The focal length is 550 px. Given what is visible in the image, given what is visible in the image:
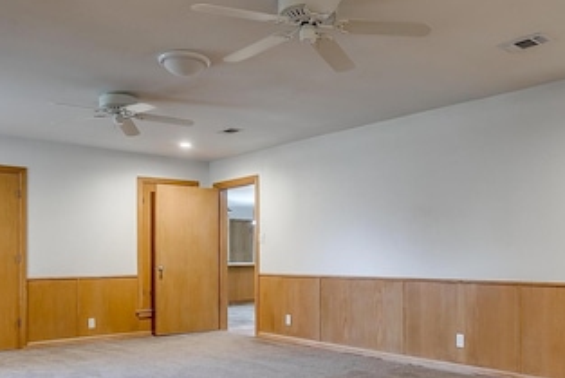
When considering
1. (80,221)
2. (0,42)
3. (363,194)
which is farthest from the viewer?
(80,221)

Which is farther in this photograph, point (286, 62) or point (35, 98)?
point (35, 98)

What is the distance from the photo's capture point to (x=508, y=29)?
3.51m

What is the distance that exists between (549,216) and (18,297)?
5881 mm

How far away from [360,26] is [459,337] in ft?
10.6

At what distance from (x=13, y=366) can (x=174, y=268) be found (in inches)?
100

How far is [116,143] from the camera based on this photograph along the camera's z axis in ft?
23.5

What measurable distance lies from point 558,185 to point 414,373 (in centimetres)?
204

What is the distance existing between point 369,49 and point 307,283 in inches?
138

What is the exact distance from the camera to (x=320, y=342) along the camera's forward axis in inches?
250

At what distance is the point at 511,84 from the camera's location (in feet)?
15.0

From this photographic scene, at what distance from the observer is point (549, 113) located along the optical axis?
4499 millimetres

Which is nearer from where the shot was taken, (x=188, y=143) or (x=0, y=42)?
(x=0, y=42)

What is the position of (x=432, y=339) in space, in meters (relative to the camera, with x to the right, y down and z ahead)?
(1.48, 1.48, 5.15)

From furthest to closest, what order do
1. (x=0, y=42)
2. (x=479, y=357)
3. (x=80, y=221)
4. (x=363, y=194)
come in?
(x=80, y=221)
(x=363, y=194)
(x=479, y=357)
(x=0, y=42)

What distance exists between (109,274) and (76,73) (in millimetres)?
3575

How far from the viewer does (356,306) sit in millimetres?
6002

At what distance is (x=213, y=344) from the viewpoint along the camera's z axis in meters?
6.65

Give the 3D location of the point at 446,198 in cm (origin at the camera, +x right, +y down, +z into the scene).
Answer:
(160, 10, 519)

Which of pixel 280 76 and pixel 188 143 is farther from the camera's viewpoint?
pixel 188 143

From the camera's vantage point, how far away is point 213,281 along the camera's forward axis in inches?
316

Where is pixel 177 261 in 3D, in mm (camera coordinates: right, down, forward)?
(-1448, 1036, 7703)

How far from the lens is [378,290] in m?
5.78
